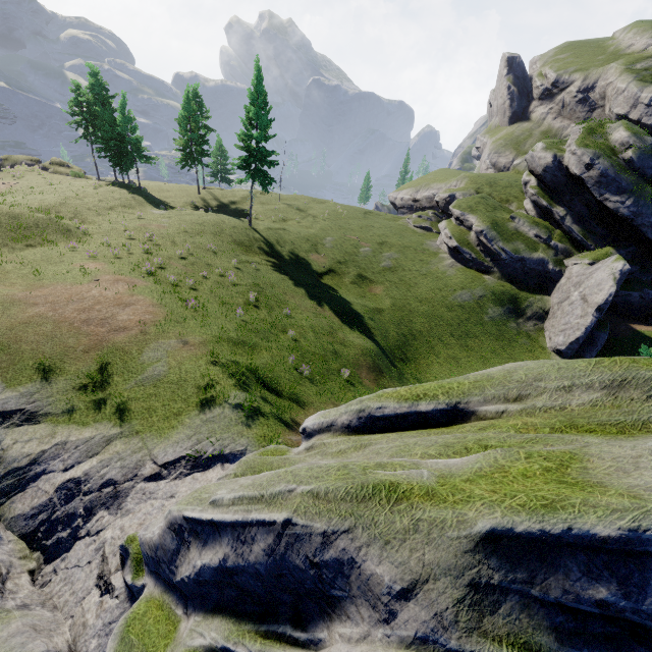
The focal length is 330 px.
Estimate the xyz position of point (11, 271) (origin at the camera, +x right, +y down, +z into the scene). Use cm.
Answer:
(-1921, -333, 1992)

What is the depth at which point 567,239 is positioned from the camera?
1361 inches

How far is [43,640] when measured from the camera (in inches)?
283

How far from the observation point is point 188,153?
44719 millimetres

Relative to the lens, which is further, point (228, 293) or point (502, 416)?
point (228, 293)

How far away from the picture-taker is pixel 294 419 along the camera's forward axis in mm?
13648

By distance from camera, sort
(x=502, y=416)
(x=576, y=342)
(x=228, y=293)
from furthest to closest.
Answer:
(x=576, y=342)
(x=228, y=293)
(x=502, y=416)

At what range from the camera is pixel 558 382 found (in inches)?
157

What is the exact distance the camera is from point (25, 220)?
25.0 m

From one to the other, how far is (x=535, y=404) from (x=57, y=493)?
45.0 feet

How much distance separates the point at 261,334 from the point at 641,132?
3963 centimetres

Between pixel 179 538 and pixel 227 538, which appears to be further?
pixel 179 538

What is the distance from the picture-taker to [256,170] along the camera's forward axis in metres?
33.5

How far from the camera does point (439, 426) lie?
4762mm

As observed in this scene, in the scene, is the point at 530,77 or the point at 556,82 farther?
the point at 530,77

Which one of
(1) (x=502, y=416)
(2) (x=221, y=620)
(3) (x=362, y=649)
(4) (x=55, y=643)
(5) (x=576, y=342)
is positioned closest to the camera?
(3) (x=362, y=649)

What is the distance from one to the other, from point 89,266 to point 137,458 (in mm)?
16224

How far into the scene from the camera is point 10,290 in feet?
56.3

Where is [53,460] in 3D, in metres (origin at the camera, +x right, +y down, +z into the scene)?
(-9.31, 4.61, 11.13)

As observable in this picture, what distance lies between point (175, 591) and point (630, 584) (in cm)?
669

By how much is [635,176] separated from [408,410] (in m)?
39.2

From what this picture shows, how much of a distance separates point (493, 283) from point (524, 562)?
3680 centimetres

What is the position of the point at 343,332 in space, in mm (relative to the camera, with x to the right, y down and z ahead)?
(1366, 507, 24984)
